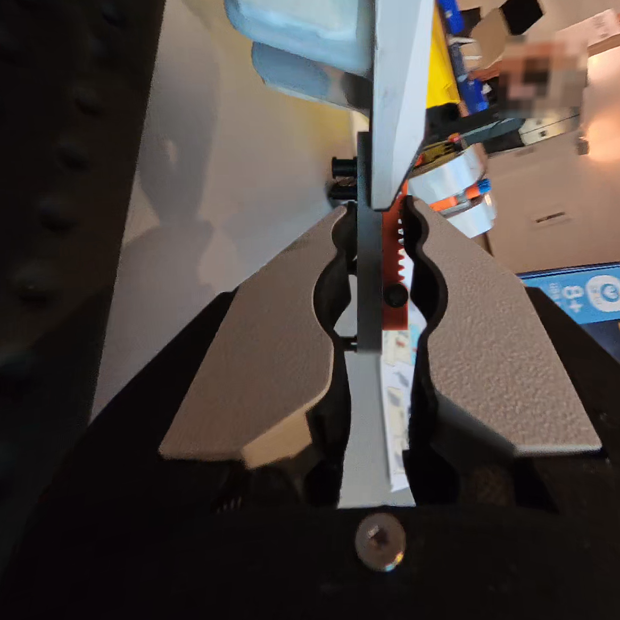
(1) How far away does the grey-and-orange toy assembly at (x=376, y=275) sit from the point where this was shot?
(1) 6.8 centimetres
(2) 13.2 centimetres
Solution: 2
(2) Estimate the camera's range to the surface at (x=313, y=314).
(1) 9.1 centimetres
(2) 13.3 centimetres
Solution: 1
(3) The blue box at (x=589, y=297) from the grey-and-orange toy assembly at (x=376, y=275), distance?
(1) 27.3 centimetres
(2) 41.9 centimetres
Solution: 2
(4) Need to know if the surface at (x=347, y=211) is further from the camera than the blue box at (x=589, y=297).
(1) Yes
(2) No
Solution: 2
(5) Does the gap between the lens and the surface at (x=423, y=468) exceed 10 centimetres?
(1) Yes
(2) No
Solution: 1
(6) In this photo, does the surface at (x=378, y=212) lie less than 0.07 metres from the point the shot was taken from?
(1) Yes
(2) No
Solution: 2
